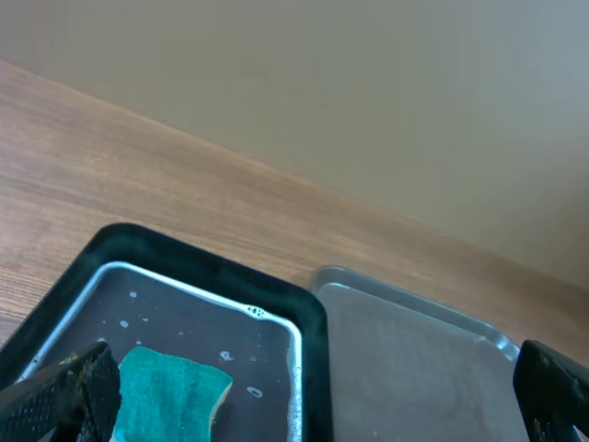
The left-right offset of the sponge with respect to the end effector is 3 inches left.
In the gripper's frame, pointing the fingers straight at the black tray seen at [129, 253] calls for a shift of 6 inches left and 3 inches down.
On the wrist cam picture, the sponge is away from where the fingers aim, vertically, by 4 inches down.
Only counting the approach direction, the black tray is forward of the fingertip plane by 8 inches.
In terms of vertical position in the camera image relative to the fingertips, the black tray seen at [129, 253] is further up.
